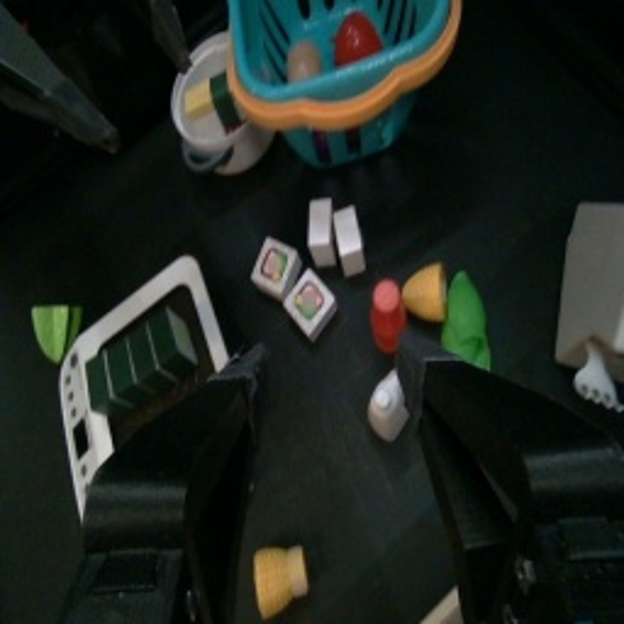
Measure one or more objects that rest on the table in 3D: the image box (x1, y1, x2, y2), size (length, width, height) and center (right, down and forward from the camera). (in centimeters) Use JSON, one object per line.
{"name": "white toy block", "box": [334, 205, 366, 278], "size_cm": [3.9, 2.3, 3.7], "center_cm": [3.7, -4.8, 38.3]}
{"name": "white toy block", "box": [307, 197, 336, 268], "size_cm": [6.6, 2.4, 3.6], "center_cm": [1.1, -6.8, 39.8]}
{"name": "green toy slice", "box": [32, 305, 83, 363], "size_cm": [5.4, 4.7, 2.0], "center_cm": [-29.5, 2.3, 43.8]}

